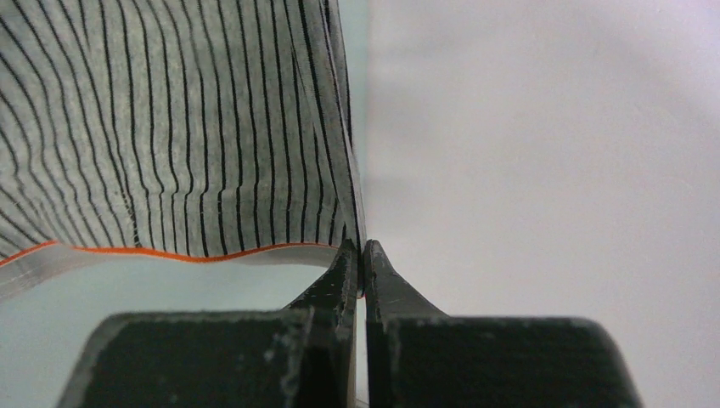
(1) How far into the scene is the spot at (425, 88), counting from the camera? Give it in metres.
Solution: About 0.386 meters from the camera.
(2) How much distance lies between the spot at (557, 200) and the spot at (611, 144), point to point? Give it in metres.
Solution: Roughly 0.066 meters.
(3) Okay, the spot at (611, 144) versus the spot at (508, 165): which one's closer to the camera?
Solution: Pretty sure it's the spot at (611, 144).
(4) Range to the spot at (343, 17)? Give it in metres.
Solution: The spot at (343, 17) sits about 0.356 meters away.
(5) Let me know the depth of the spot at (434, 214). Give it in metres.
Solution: Around 0.423 meters.
